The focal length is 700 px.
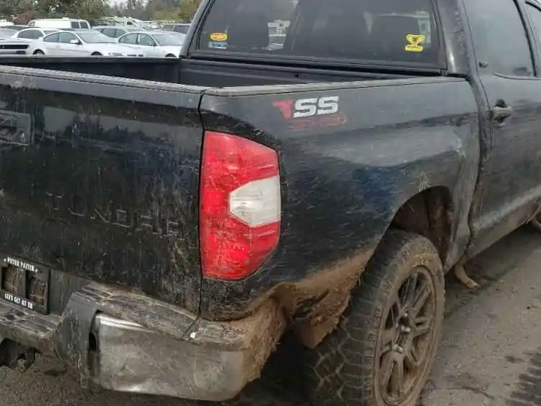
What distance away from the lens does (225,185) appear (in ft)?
7.08

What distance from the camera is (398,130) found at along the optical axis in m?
2.80

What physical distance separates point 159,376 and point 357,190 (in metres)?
0.95

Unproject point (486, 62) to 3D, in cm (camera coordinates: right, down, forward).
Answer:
(116, -76, 376)

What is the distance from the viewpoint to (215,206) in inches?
85.7

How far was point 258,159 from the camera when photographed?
2.18m

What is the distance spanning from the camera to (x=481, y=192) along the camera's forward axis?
361cm

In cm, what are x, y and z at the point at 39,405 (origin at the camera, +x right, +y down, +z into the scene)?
(-105, 92, 319)

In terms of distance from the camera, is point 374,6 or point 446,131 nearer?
point 446,131

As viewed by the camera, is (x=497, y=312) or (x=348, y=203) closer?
(x=348, y=203)

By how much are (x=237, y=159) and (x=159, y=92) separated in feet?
1.10

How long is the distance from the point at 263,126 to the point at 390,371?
54.8 inches

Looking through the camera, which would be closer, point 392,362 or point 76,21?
point 392,362

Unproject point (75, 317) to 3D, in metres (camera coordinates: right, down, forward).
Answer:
(-0.66, 0.38, 2.36)

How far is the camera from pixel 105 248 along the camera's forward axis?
8.01 ft

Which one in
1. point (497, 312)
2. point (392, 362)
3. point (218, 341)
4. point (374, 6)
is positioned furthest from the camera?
point (497, 312)

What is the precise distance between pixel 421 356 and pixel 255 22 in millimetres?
2205

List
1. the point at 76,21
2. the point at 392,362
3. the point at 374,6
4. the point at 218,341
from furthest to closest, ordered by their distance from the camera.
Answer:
the point at 76,21, the point at 374,6, the point at 392,362, the point at 218,341

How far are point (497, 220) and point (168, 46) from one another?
62.5ft

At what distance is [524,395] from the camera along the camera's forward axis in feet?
11.4

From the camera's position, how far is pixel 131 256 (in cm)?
239

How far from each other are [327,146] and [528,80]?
228 cm

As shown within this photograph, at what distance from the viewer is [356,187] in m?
2.55
